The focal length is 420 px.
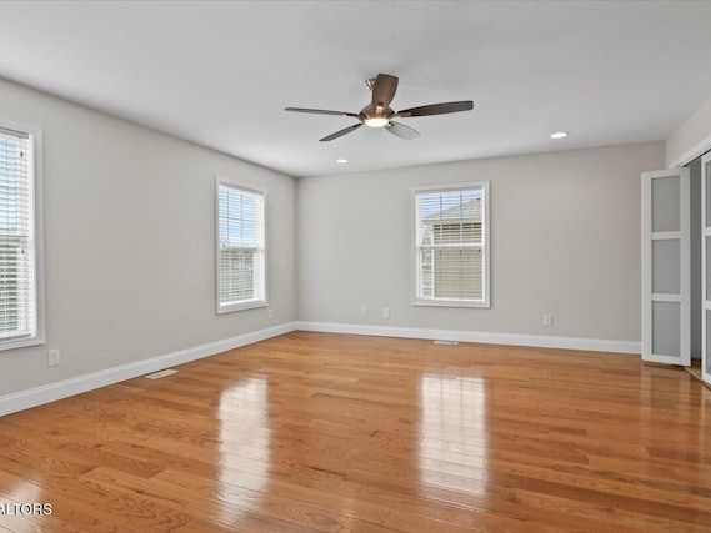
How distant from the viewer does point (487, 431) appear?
2.82 m

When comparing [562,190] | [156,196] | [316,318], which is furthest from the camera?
[316,318]

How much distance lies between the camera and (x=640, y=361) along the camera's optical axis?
15.7 ft

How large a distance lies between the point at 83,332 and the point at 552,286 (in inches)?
207

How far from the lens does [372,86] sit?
3.18 m

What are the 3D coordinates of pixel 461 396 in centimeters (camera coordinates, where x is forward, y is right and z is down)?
(354, 87, 107)

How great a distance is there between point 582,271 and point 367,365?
9.72ft

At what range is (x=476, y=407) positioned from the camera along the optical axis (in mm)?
3273

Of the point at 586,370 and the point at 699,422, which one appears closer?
the point at 699,422

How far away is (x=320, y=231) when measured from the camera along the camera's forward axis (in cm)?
679

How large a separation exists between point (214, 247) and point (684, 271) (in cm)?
514

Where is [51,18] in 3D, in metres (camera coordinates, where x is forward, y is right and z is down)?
(2.31, -1.70, -1.39)

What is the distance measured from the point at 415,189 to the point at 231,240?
2689 millimetres

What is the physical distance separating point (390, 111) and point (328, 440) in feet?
7.83

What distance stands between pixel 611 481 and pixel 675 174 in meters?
3.67

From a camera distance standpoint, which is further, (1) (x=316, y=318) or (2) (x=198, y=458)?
(1) (x=316, y=318)

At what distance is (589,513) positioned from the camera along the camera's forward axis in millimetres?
1905

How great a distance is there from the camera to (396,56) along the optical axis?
2.87 meters

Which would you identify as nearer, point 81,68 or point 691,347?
point 81,68

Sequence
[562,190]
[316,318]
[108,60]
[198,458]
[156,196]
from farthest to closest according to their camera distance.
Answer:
[316,318] → [562,190] → [156,196] → [108,60] → [198,458]

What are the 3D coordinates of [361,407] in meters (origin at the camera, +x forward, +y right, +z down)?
(3.27, 0.05, 1.09)

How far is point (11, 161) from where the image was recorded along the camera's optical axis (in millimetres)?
3121

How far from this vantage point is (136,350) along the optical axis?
4.13 m
